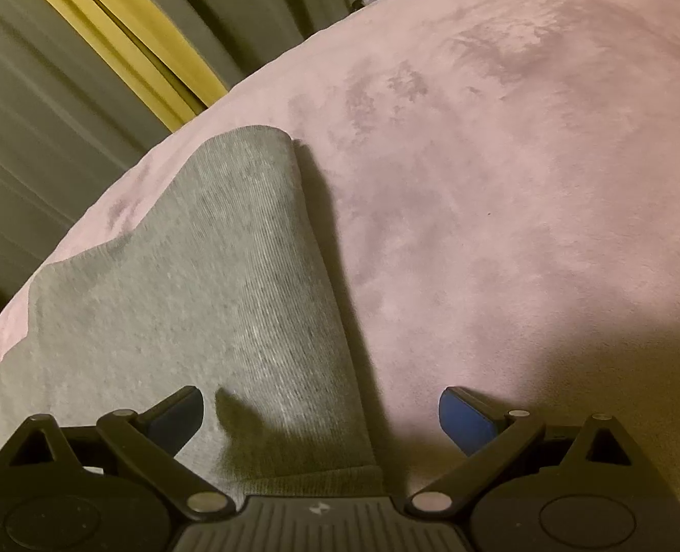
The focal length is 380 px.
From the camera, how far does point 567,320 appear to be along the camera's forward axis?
5.33 inches

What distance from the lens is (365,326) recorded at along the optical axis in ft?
0.602

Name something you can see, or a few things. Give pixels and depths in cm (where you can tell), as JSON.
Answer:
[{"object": "pants", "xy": [212, 287]}, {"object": "pink cover", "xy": [519, 209], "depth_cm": 17.3}]

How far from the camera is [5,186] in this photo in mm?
1034

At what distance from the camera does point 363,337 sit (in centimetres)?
18.1

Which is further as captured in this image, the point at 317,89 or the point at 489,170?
the point at 317,89

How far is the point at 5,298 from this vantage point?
1.377 meters

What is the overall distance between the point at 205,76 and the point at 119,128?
1.164 feet

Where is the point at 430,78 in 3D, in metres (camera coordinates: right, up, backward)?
(0.068, 0.148, -0.253)

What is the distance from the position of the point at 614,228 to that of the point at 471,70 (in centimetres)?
16.7

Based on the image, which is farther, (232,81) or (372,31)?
(232,81)

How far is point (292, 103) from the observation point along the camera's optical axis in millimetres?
325

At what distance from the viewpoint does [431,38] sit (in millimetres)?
283

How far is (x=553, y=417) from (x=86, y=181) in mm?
1541

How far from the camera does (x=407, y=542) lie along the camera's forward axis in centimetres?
4.6

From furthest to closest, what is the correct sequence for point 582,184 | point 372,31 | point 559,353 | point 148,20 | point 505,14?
point 148,20, point 372,31, point 505,14, point 582,184, point 559,353

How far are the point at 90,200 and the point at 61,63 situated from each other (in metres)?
0.575

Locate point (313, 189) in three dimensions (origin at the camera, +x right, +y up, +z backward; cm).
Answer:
(-1.7, 5.7, -24.9)
